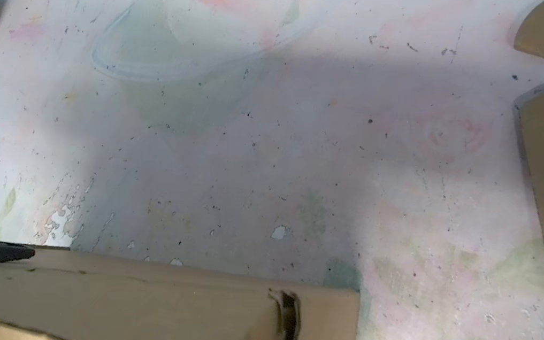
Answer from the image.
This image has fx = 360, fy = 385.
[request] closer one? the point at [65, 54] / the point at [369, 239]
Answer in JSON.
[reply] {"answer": "point at [369, 239]"}
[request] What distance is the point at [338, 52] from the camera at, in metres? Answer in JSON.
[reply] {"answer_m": 0.30}
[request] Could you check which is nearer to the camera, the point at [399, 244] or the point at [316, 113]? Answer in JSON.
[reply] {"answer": "point at [399, 244]"}
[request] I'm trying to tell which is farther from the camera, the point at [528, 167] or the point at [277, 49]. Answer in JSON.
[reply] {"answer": "point at [277, 49]"}
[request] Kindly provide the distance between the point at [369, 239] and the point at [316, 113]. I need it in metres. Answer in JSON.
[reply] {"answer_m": 0.10}
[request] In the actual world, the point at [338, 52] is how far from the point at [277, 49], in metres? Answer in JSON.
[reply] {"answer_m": 0.05}
